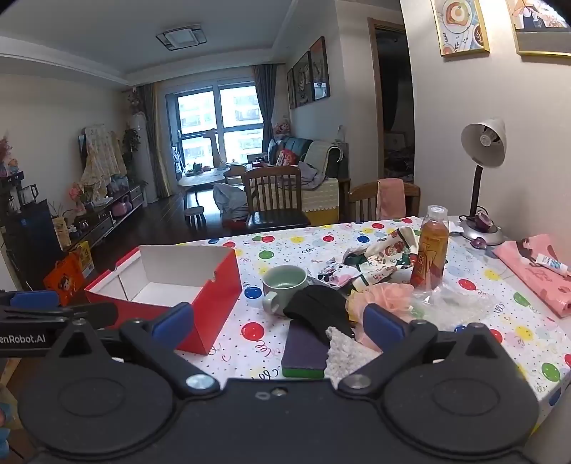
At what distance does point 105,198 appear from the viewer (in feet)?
10.02

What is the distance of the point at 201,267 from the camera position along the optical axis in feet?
1.95

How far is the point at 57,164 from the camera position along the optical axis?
7.088 ft

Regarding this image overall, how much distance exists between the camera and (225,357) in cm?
41.6

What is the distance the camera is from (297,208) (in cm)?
212.7

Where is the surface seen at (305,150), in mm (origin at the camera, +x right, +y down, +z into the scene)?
(290, -1096, 2957)

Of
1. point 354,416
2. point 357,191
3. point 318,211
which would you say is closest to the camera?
point 354,416

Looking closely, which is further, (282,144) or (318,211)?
(282,144)

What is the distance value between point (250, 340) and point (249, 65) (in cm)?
497.7

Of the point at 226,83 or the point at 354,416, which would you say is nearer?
the point at 354,416

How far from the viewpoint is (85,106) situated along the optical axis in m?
2.62

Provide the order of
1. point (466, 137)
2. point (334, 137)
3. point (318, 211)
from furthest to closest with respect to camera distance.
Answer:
point (334, 137) → point (318, 211) → point (466, 137)

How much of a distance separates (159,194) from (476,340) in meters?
5.19

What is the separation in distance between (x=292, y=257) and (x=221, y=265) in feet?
0.88

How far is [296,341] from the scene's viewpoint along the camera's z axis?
0.40m

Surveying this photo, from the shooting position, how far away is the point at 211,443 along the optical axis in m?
0.04

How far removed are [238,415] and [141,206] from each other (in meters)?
4.89

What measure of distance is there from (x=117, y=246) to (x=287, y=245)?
111.48 inches

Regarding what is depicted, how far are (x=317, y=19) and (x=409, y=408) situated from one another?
309.0 cm

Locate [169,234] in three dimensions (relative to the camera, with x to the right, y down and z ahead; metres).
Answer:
(-1.333, -0.125, 3.031)

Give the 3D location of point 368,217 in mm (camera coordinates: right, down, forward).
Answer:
(465, -141, 1354)

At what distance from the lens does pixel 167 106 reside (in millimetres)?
4270

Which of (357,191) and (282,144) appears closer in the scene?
(357,191)
